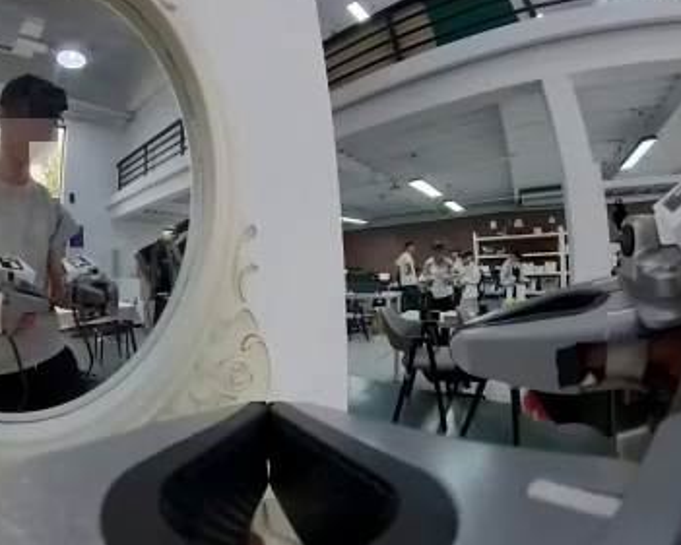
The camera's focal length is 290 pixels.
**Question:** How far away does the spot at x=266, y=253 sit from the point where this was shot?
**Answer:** The spot at x=266, y=253 sits about 18.6 inches away.

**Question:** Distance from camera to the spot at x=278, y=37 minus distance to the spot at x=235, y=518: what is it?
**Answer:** The spot at x=278, y=37 is 18.5 inches farther back.

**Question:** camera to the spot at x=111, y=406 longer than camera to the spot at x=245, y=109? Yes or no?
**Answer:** No.

